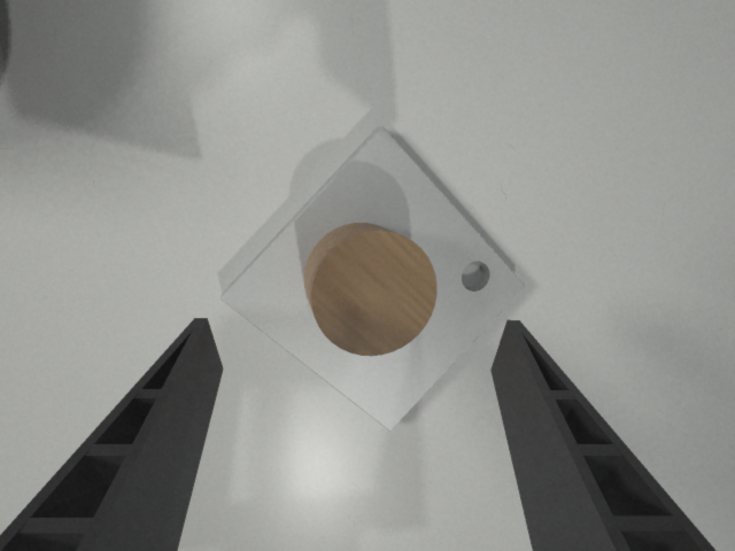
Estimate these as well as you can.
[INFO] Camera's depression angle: 71°
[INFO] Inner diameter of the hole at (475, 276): 0.012 m
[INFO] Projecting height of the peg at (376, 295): 0.024 m
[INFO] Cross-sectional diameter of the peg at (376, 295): 0.041 m
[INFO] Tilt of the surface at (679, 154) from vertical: 90°
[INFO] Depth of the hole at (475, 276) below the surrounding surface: 0.007 m
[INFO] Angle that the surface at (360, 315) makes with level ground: 0°
